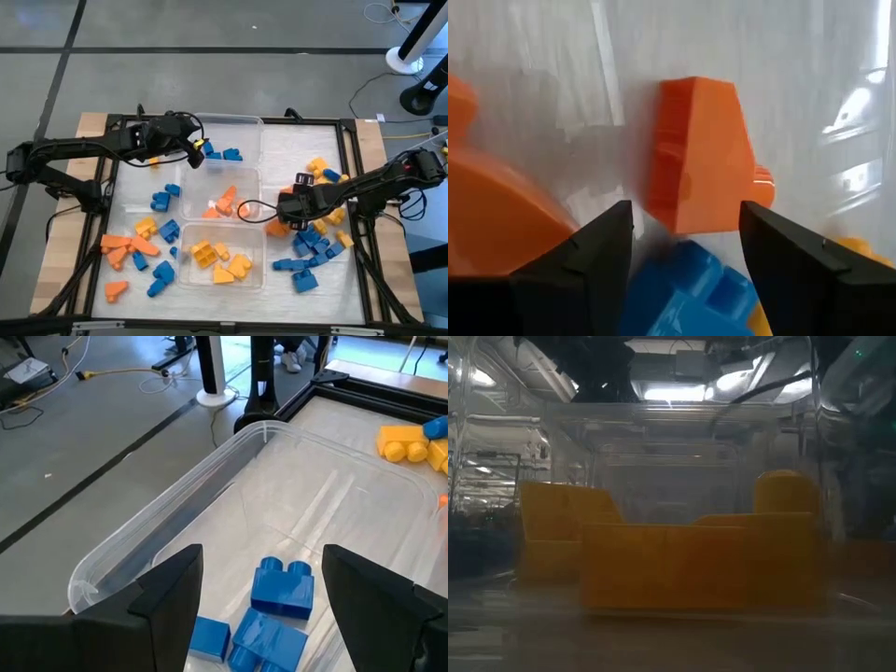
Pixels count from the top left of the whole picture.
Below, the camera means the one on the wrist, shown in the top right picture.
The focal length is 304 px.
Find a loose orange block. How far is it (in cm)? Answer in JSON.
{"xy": [697, 154], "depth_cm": 13.2}
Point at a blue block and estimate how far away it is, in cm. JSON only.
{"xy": [672, 289], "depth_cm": 13.8}
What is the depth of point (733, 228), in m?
0.14
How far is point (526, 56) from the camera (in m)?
0.12
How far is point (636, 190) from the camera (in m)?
0.15
